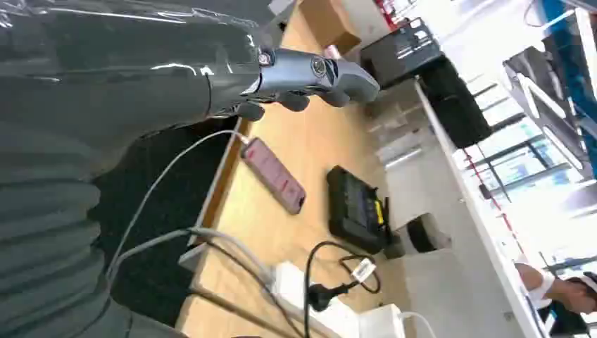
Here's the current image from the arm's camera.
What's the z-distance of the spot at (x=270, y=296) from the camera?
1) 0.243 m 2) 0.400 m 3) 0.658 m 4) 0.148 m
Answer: 2
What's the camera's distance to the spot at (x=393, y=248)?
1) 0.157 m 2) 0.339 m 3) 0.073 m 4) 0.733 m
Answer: 4
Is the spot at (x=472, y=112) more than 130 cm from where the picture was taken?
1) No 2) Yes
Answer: 1
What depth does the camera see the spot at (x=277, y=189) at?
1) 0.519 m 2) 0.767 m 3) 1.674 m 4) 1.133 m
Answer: 1
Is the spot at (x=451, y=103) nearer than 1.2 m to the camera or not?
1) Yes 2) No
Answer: 1
